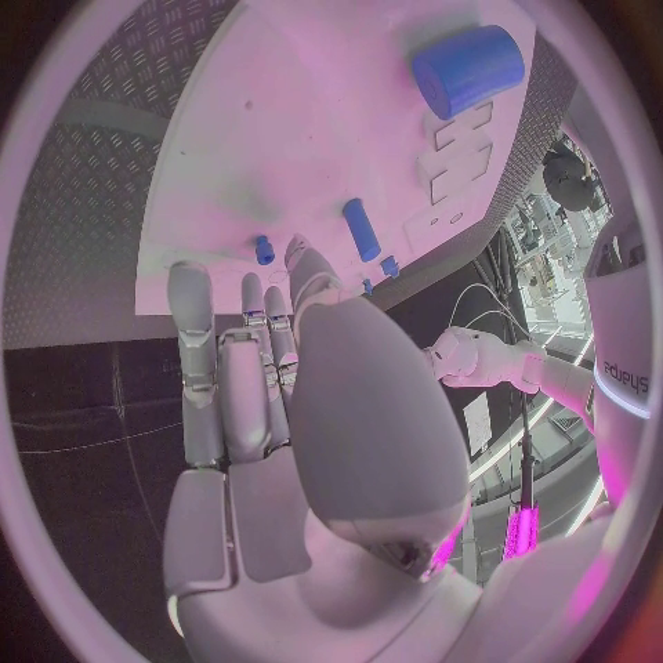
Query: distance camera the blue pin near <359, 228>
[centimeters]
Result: 12.9
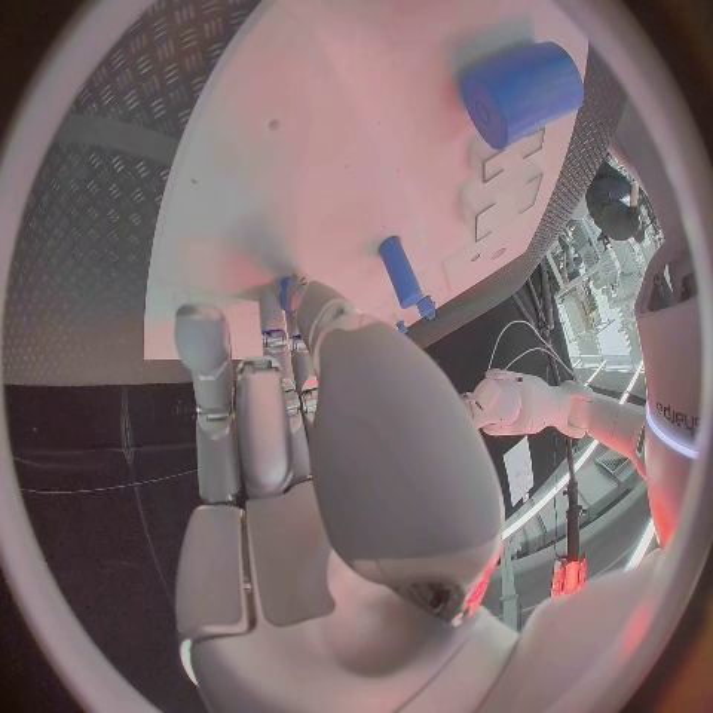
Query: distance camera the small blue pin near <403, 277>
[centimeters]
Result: 12.2
